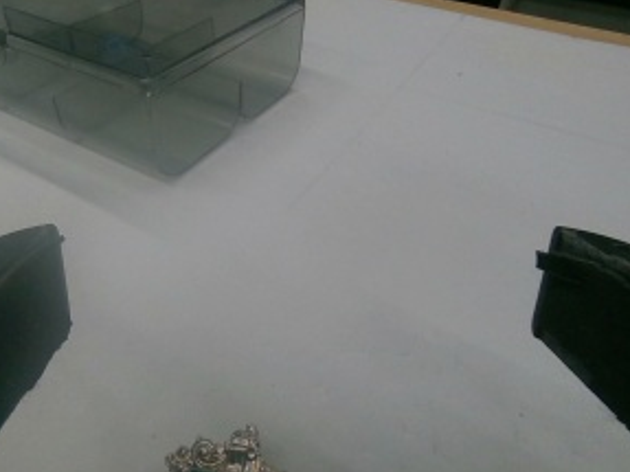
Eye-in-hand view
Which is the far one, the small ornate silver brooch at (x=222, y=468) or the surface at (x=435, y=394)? The surface at (x=435, y=394) lies farther out.
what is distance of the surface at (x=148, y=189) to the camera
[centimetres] It's roughly 19.7 centimetres from the lens.
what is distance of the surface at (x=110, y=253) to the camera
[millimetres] Around 169 millimetres.
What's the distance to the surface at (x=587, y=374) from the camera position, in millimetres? It's roughly 82 millimetres from the lens.
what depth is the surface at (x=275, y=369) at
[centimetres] The camera is 14.4 centimetres from the surface at (x=275, y=369).
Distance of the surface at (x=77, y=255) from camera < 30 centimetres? yep
